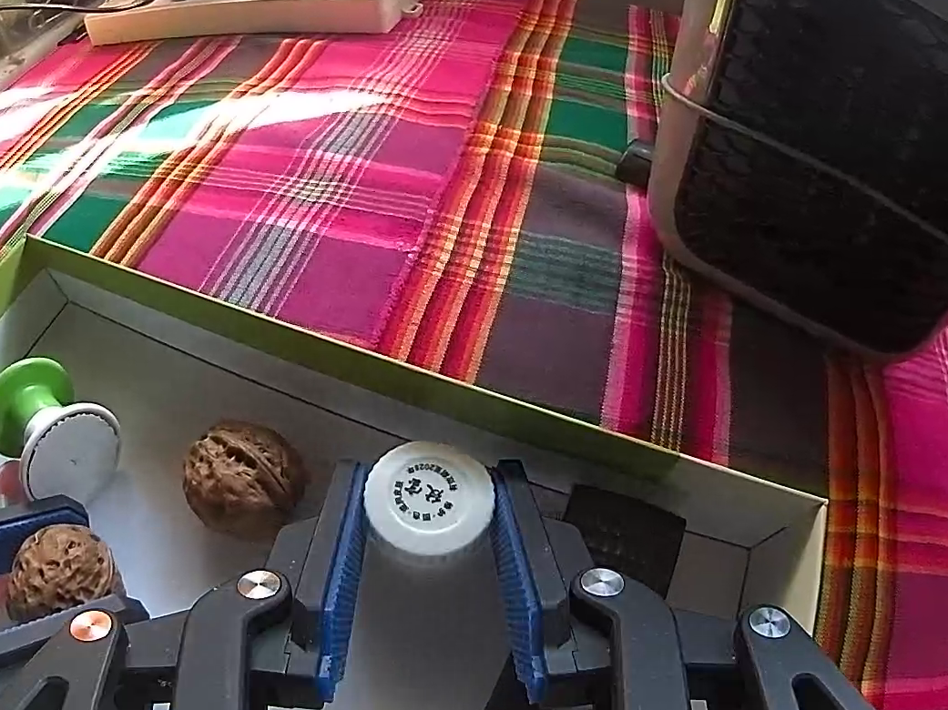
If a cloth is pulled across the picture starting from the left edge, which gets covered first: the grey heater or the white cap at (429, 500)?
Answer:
The white cap.
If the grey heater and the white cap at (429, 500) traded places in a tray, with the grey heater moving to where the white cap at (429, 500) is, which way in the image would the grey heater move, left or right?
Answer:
Left.
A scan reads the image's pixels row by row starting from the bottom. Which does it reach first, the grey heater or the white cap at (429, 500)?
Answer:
The white cap.
